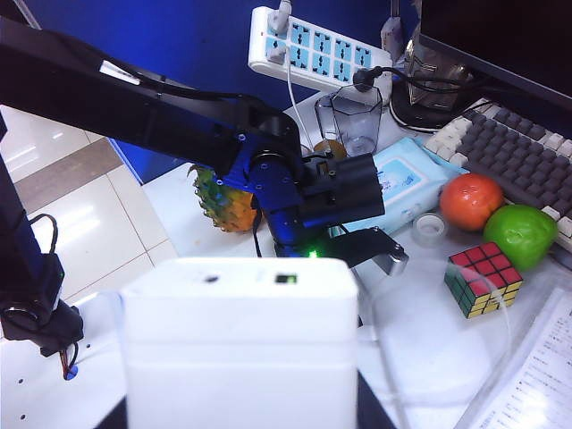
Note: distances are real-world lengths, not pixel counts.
The spot at [476, 185] to the spot at [386, 252], how far? -> roughly 18.1 cm
What depth would a depth sensor at the camera report for the spot at [58, 116]? -> roughly 27.8 cm
Depth of the spot at [476, 185] from the viewer? -> roughly 51.9 cm
What distance is there between the spot at [328, 62] and the spot at [519, 234]? -> roughly 41.1 cm
The spot at [202, 120] and the spot at [526, 354]: how much farther off is the second one? -> roughly 15.2 cm
